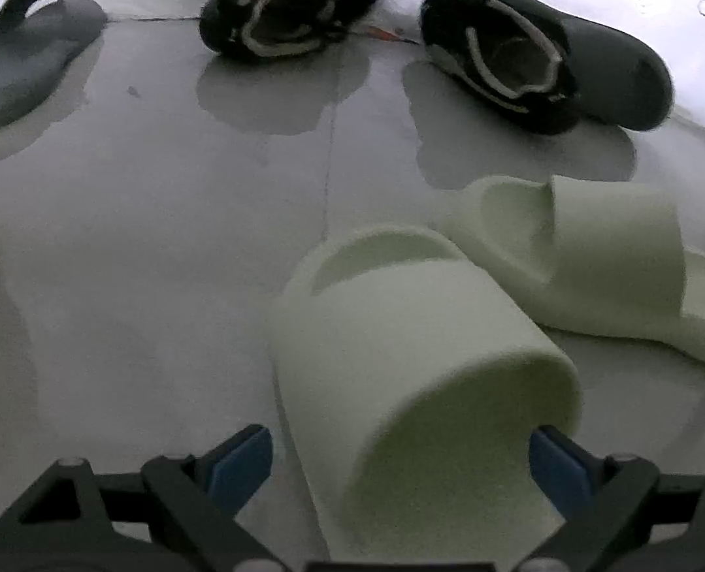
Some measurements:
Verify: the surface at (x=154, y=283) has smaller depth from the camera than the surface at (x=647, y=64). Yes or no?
Yes
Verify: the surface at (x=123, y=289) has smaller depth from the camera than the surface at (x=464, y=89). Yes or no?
Yes
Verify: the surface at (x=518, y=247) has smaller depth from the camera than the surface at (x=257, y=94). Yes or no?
Yes
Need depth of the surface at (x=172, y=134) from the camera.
13.1 inches
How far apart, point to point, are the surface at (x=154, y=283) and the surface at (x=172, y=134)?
5.7 inches
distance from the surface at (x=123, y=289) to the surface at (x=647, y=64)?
20.7 inches
